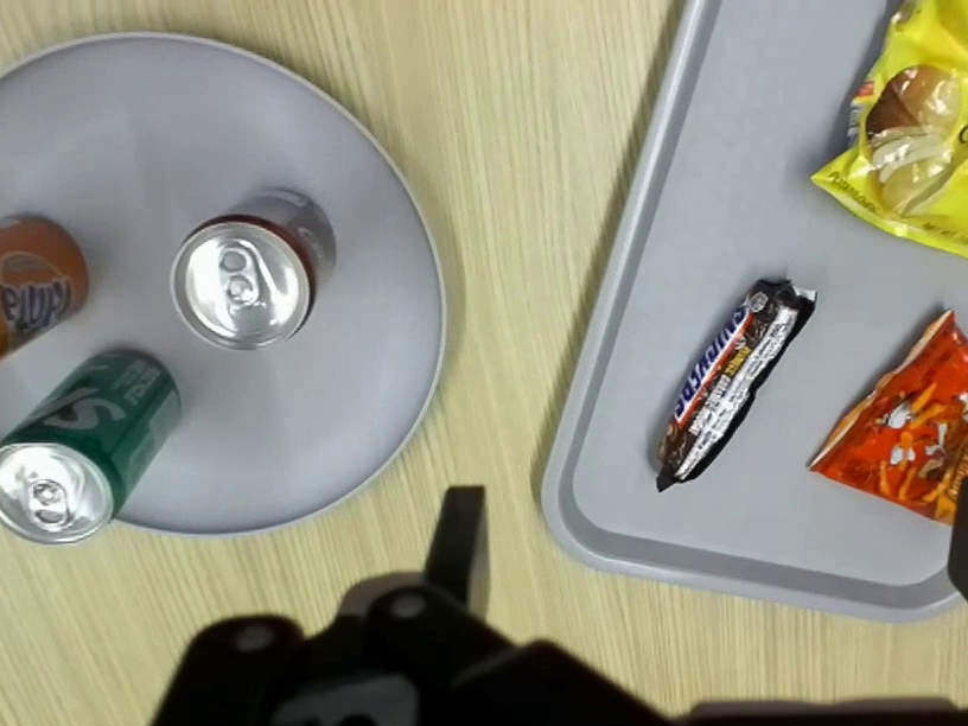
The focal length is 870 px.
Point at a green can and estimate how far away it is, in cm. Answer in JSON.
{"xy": [88, 439], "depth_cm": 38.1}
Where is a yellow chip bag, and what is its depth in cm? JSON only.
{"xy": [960, 129], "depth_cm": 42.8}
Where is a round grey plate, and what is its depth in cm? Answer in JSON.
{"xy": [301, 463], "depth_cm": 49.8}
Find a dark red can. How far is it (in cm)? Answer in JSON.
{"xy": [248, 278], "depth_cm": 35.3}
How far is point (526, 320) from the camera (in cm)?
48.5
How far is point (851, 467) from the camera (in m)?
0.51
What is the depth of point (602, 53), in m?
0.44
